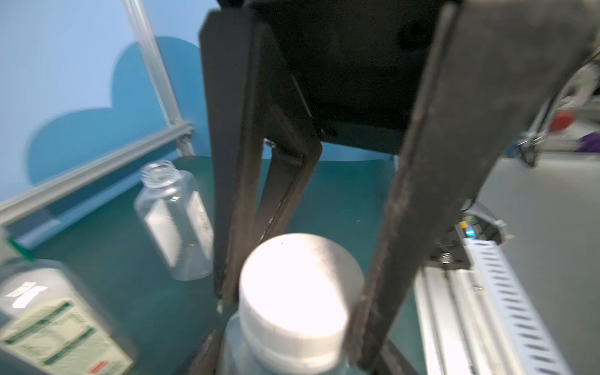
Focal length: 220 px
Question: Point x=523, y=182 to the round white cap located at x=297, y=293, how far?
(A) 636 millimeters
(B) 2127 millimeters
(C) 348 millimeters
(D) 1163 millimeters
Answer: A

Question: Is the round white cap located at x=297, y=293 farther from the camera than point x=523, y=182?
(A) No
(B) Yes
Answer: A

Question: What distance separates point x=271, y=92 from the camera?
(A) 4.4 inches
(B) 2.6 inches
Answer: B

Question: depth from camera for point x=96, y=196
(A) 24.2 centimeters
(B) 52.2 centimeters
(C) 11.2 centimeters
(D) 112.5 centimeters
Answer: B

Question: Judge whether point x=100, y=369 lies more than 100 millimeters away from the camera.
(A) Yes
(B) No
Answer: A

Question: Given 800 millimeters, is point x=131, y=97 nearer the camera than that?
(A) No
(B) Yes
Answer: B

